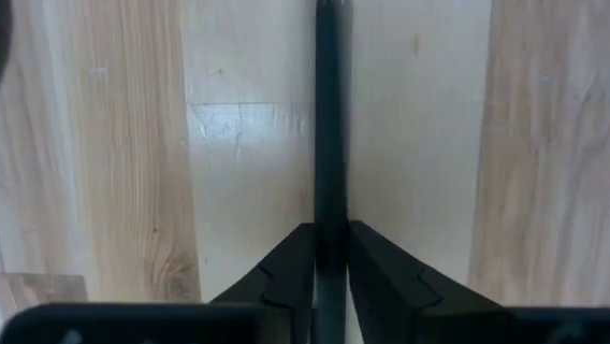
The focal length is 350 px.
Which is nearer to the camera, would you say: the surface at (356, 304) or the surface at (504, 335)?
surface at (504, 335)
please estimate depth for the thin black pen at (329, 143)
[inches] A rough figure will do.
4
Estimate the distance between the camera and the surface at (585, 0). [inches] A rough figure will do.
3
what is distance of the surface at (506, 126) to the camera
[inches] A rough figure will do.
3
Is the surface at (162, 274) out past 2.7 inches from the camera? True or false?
true
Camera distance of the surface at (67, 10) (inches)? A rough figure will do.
4
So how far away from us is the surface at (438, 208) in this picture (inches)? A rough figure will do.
4
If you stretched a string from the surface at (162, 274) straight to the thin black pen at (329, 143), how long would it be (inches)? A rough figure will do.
3
